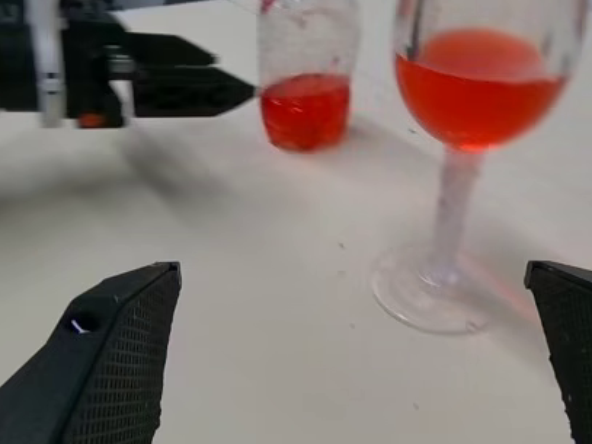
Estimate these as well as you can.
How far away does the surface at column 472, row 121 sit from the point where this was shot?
I'd say 20.9 centimeters.

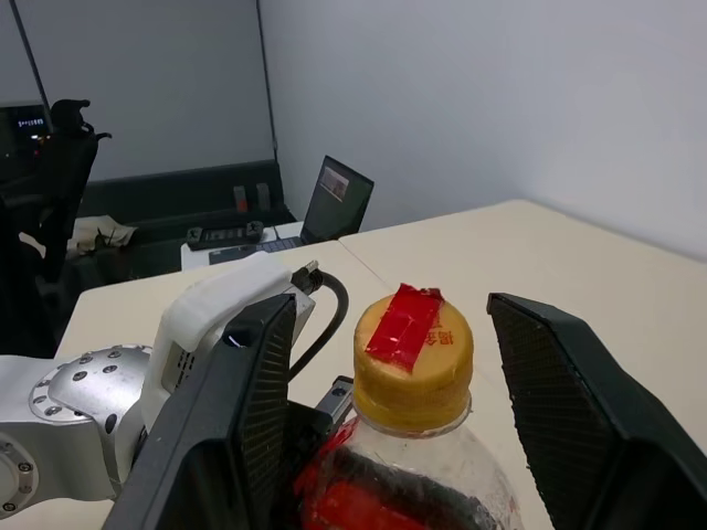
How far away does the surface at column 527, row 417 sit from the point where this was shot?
I'd say 8.1 centimeters.

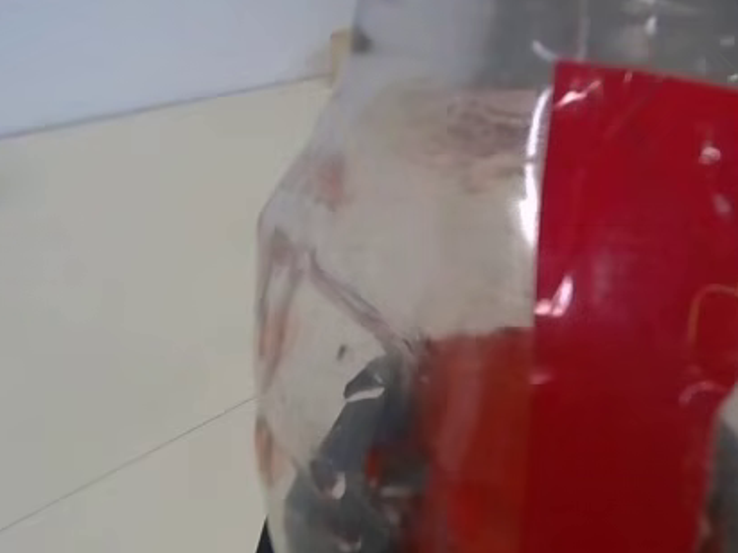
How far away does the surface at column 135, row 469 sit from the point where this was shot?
I'd say 25.4 centimeters.

